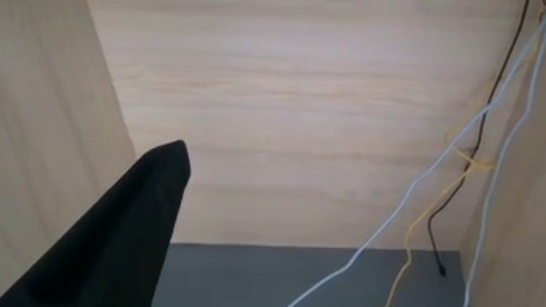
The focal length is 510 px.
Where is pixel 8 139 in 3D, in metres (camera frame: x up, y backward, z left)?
(0.015, -0.691, 0.313)

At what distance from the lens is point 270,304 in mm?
1155

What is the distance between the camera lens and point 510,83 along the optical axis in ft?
2.856

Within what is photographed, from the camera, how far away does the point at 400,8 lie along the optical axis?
0.822 metres

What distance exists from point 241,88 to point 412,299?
0.603 m

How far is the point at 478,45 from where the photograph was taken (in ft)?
2.777

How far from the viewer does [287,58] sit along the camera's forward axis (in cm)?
90.7

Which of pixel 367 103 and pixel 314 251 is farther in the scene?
pixel 314 251

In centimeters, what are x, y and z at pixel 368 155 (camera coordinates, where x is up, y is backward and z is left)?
(-0.6, -103.9, -19.5)

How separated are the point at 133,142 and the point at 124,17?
0.271 m

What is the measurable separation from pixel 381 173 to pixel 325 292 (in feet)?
0.999

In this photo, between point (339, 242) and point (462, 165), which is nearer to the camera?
point (462, 165)

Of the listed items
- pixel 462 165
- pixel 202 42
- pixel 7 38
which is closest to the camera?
pixel 7 38

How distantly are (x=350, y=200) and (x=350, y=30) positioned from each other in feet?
1.362

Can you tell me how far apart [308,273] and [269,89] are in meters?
0.469

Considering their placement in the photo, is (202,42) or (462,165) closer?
(202,42)

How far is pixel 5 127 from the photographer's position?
26.92 inches

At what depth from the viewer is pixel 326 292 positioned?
1165 millimetres

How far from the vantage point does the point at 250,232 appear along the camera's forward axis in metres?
1.242

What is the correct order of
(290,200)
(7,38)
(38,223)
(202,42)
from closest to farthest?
(7,38) → (38,223) → (202,42) → (290,200)

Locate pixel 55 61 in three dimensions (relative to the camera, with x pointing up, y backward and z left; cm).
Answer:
(12.5, -79.2, 29.6)

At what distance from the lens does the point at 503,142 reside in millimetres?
948

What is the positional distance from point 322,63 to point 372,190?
0.337 metres
